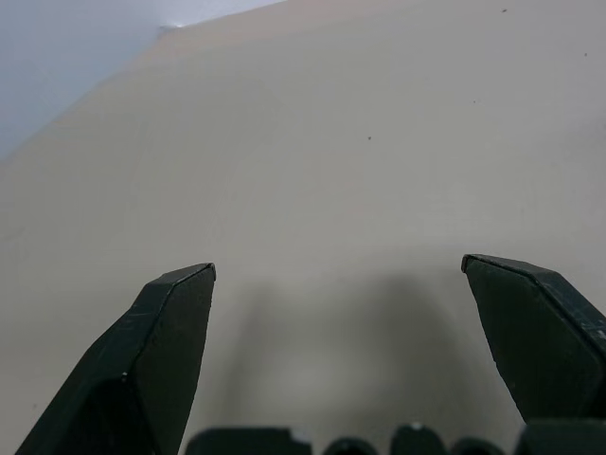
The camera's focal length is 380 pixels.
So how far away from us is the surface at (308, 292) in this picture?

0.137 m

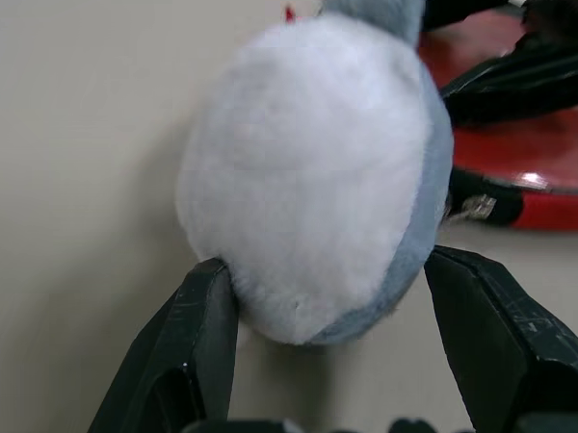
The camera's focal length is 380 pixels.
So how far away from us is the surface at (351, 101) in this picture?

0.076 m

